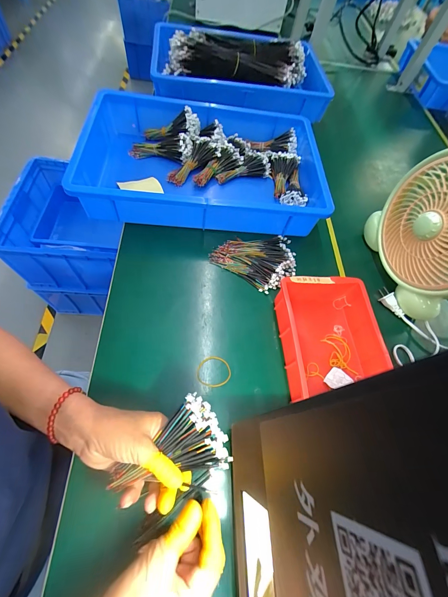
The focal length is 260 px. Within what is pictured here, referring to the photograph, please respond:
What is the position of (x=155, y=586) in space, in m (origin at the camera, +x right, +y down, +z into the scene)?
(-0.055, 0.230, 0.211)

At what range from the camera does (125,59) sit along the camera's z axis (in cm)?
198.5

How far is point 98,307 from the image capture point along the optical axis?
3.686 ft

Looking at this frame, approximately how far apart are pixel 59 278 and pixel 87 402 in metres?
0.776

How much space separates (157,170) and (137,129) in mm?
123

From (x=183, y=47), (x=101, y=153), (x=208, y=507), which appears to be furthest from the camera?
(x=183, y=47)

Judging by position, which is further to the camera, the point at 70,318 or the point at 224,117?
the point at 70,318

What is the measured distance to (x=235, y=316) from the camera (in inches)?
16.64

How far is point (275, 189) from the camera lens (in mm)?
573

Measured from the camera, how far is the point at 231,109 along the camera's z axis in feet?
1.901

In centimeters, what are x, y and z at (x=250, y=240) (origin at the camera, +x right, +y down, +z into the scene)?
(5.0, -10.9, 49.8)

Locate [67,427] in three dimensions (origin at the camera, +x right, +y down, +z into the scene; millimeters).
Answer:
(-157, 131, 266)

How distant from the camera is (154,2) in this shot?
3.948 ft

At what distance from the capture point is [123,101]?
53.4 cm

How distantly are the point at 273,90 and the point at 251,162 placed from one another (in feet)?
0.708

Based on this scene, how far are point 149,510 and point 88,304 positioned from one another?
100.3 centimetres

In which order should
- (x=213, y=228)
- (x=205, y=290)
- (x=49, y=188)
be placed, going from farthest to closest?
(x=49, y=188) > (x=213, y=228) > (x=205, y=290)

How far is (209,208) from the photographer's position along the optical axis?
43.9 cm

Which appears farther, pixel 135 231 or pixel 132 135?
pixel 132 135

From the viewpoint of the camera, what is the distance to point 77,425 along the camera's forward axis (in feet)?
0.861

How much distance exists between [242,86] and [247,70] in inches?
4.97

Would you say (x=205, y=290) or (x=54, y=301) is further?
(x=54, y=301)

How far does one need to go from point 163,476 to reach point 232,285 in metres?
0.285
